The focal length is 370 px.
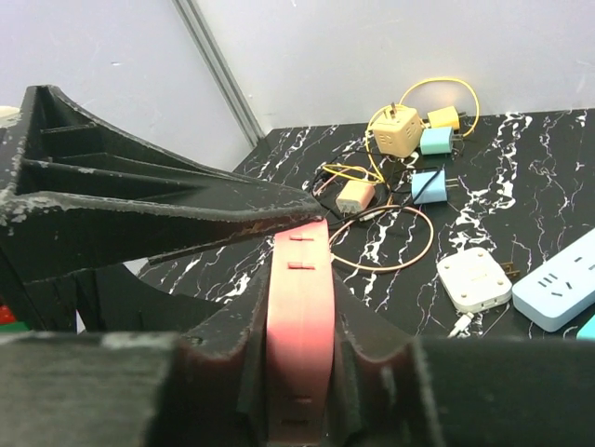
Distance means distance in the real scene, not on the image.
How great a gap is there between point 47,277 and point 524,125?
613mm

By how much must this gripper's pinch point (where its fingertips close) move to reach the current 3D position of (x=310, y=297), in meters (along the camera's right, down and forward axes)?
(0.004, -0.002, -0.058)

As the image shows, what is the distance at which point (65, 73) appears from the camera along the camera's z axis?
57.4 cm

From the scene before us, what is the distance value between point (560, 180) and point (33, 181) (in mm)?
511

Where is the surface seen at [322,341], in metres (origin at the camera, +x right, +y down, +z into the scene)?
(0.005, 0.026, 0.084)

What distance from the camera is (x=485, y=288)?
350 mm

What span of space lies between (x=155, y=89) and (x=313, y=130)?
1.058ft

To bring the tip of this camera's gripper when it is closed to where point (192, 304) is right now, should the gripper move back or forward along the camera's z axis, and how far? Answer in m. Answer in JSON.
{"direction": "forward", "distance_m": 0.020}

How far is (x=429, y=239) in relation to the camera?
44.0 cm

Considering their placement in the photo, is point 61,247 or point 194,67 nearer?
point 61,247

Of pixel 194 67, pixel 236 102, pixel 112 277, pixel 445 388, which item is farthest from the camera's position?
pixel 236 102

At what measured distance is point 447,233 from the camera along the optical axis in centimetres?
43.8

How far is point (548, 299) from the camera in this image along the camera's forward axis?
0.309 meters

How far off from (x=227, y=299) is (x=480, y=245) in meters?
0.327

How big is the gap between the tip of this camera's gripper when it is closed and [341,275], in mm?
313

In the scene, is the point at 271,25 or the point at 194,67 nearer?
the point at 271,25

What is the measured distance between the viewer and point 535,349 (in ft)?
0.110

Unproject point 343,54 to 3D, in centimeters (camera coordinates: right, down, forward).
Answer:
(7.4, -30.2, 63.4)

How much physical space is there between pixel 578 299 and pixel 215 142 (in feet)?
2.341

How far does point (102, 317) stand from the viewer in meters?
0.161

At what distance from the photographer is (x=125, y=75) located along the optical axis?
0.647 m

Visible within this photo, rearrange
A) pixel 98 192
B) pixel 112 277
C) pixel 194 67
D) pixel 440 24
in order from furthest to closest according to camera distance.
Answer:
1. pixel 194 67
2. pixel 440 24
3. pixel 112 277
4. pixel 98 192

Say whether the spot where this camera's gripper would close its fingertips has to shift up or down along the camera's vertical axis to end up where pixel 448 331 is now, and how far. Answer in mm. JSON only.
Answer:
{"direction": "down", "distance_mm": 81}

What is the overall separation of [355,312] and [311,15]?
0.640 meters

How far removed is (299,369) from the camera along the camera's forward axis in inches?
3.32

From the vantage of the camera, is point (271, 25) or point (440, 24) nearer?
point (440, 24)

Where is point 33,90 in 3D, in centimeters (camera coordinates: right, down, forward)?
(-9.7, -4.9, 13.0)
